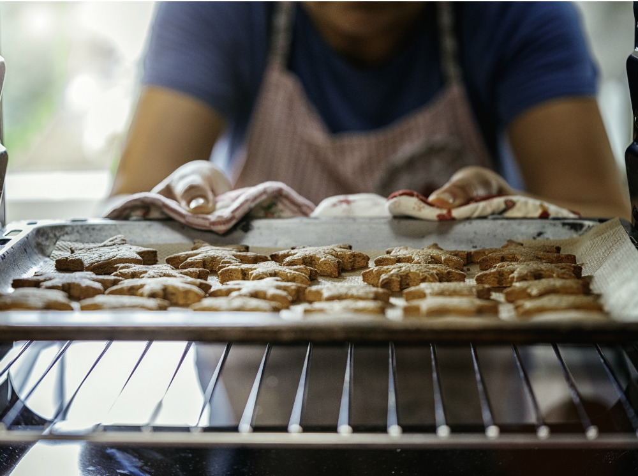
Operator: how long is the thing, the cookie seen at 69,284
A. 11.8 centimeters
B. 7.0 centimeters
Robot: B
